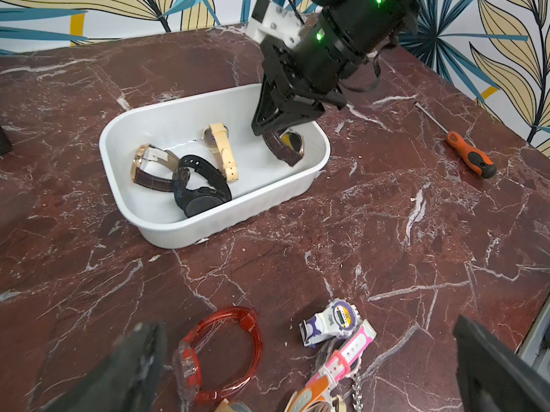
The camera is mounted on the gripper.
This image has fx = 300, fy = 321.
**Question:** Along the tool's pointing axis, how far past the tip is the storage box at [170, 125], in cm? Round it. Answer in a sentence.
**Answer:** To be level with the storage box at [170, 125], the gripper must still advance 31 cm.

**Question:** which way to nudge the arm for the storage box at [170, 125], left or right
Answer in a sentence.
**Answer:** Aligning the TCP with the storage box at [170, 125] requires a shift to the left.

